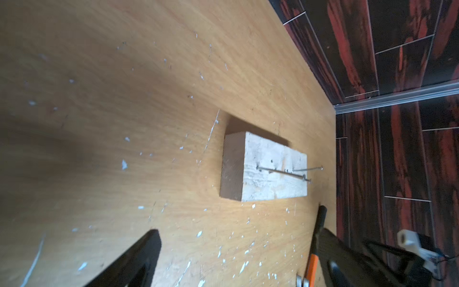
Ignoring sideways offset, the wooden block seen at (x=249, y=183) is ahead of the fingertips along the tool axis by 91 mm.
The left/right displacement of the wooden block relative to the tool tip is 18 mm to the right.
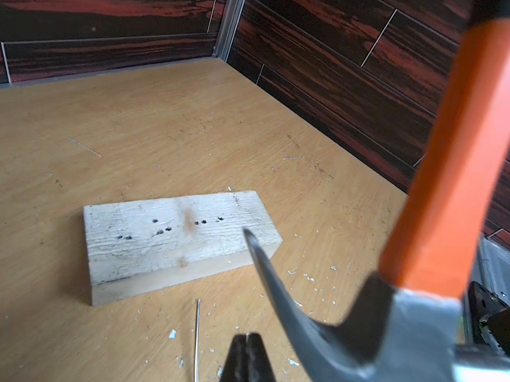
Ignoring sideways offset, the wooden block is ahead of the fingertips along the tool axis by 145 mm.
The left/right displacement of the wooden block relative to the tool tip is 72 mm to the left.
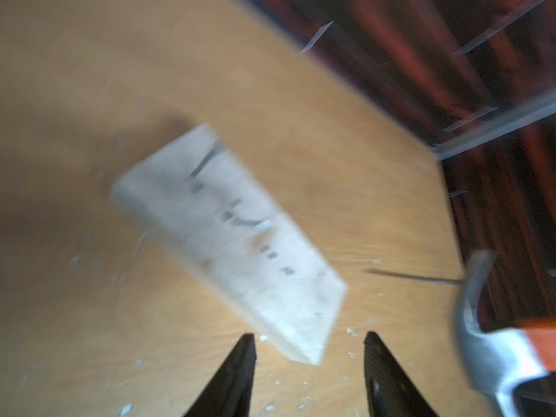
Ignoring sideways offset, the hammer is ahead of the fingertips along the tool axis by 22 mm.
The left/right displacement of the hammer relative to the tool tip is 118 mm to the right.
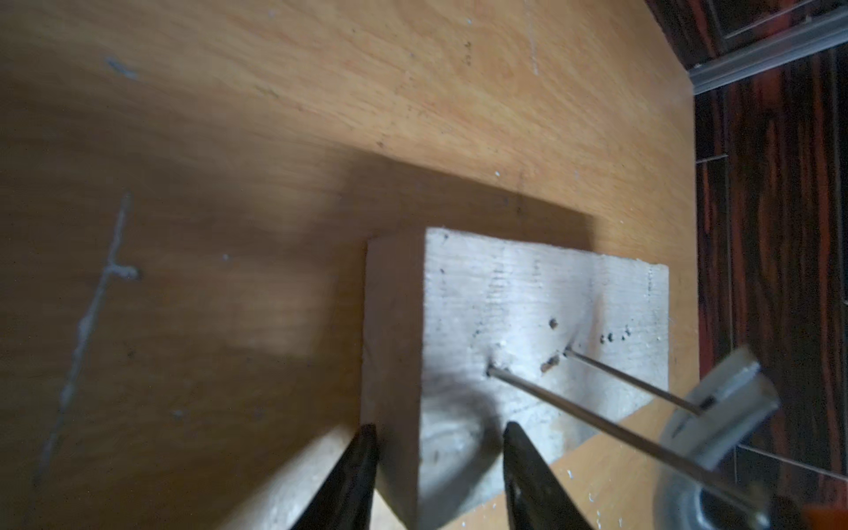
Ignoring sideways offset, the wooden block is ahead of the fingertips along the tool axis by 12 mm.
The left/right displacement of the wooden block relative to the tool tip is 11 mm to the right.
